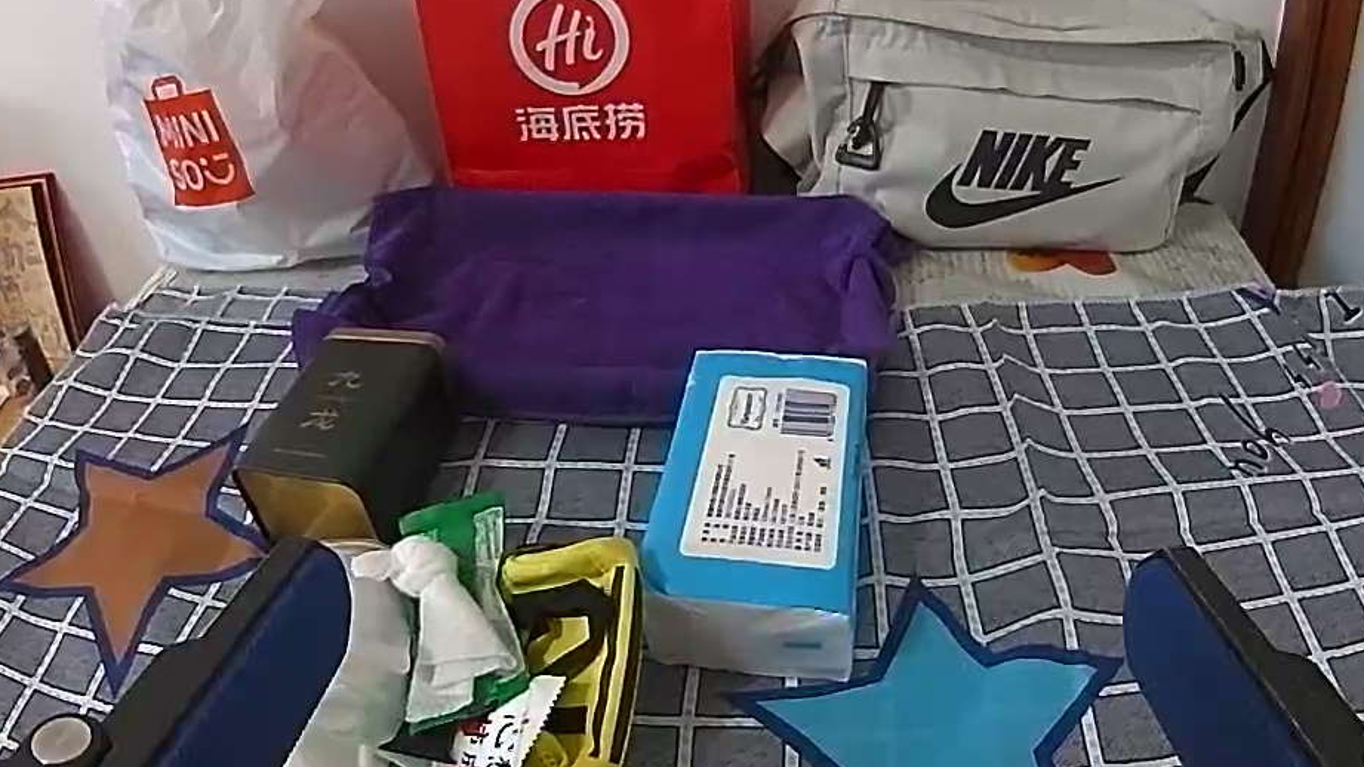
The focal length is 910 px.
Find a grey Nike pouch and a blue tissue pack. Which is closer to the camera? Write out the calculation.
Grey Nike pouch: at (987, 125), depth ≈ 60.8 cm
Blue tissue pack: at (748, 545), depth ≈ 36.4 cm
Compare the depths: 36.4 < 60.8
Closer to the camera: blue tissue pack
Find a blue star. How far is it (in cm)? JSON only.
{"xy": [938, 752], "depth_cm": 32.9}
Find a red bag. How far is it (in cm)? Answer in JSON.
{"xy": [584, 11], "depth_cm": 59.9}
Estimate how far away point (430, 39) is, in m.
0.618
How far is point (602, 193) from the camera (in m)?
0.667
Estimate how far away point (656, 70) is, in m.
0.621
